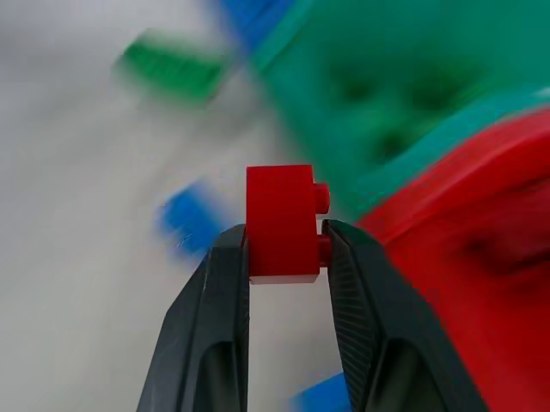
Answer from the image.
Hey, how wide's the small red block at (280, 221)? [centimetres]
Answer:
Maybe 1.9 cm.
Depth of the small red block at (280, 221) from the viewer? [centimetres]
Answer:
Estimated at 9.3 cm.
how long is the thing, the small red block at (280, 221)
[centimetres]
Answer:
About 3.4 cm.
